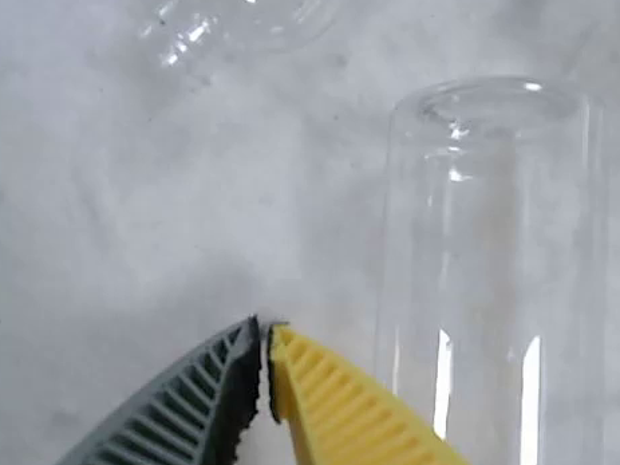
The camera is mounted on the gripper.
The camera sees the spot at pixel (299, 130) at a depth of 14.9 centimeters.
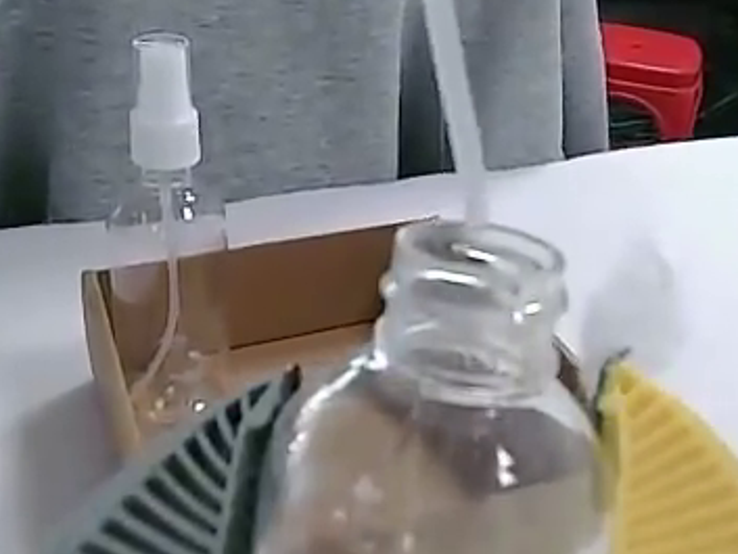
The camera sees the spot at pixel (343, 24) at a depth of 49.8 centimeters.
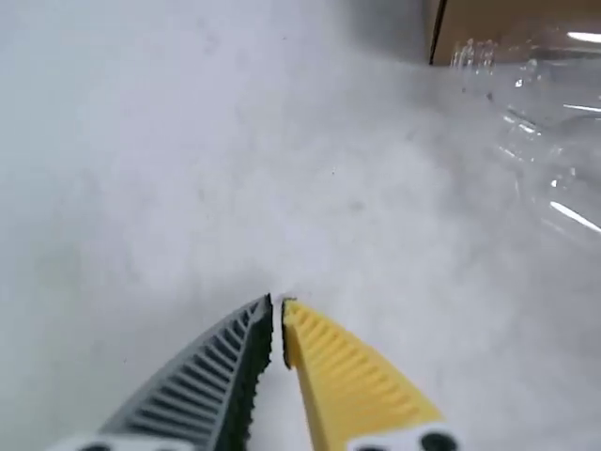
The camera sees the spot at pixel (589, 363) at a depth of 14.5 centimeters.
